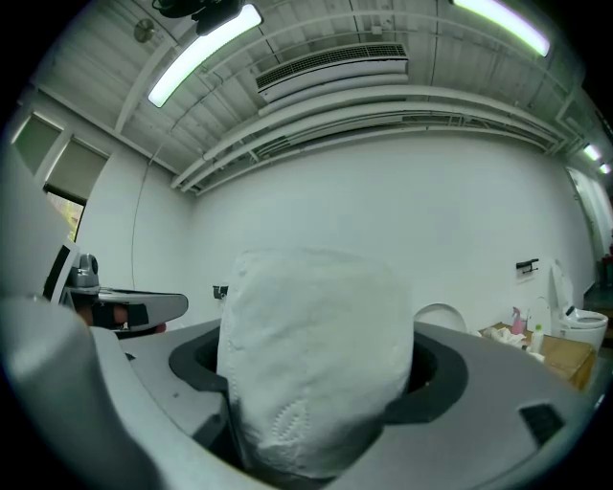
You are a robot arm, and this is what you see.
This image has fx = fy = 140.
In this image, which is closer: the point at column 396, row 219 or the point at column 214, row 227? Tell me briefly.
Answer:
The point at column 396, row 219 is closer.
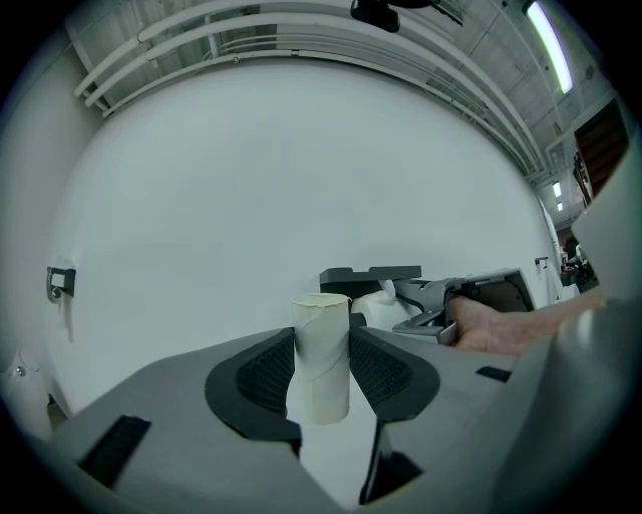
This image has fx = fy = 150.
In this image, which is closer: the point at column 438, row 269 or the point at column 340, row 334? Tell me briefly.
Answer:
The point at column 340, row 334 is closer.
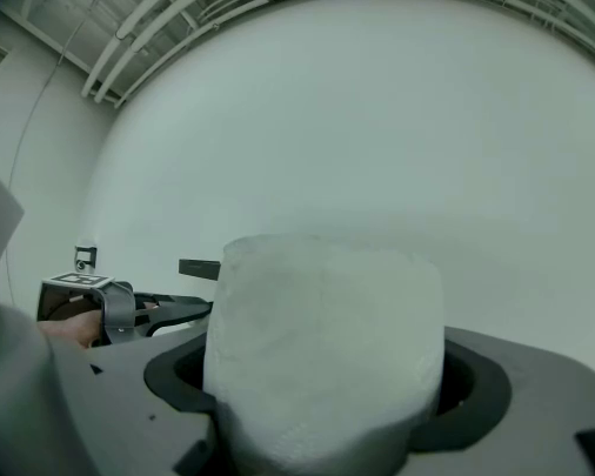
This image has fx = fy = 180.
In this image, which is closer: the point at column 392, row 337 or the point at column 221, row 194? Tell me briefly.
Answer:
The point at column 392, row 337 is closer.
